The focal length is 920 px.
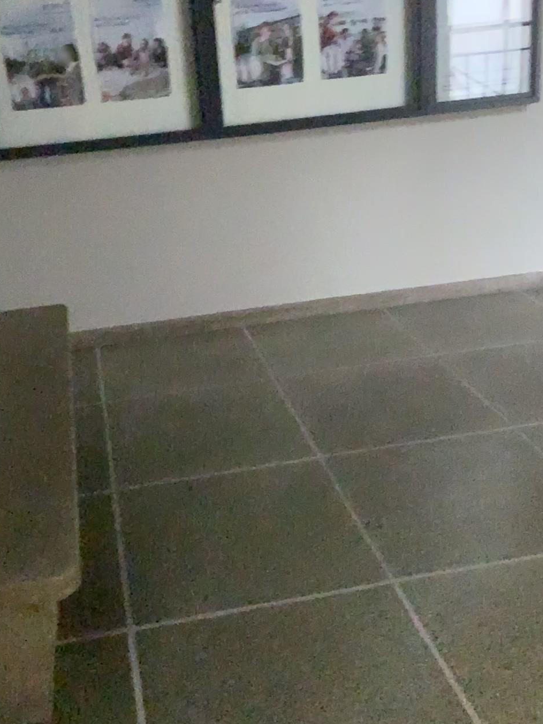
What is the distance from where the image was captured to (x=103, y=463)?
10.1ft

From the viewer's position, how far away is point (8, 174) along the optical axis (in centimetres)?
382

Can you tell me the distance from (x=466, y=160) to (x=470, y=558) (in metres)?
2.33

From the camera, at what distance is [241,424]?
3308 millimetres

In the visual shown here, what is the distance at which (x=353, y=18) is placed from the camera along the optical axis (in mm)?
3915

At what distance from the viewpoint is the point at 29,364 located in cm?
274

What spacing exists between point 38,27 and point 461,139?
195cm

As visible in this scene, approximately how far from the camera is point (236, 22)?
380cm

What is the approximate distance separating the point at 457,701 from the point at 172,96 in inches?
107

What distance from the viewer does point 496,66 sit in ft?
13.5

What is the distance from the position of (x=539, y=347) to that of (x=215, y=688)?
88.6 inches

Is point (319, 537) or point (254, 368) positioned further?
point (254, 368)

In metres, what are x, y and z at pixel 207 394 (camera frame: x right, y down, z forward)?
(-0.25, 0.13, 3.57)

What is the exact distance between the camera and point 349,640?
2.21 meters

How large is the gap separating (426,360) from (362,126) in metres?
1.12

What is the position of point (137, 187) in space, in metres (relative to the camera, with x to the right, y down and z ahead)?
(-0.58, -0.76, 3.97)

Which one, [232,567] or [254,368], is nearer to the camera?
[232,567]

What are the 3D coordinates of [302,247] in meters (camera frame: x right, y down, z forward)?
(0.14, -0.53, 4.24)

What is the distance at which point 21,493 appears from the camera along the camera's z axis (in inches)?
79.7

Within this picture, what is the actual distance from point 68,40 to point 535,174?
7.31ft
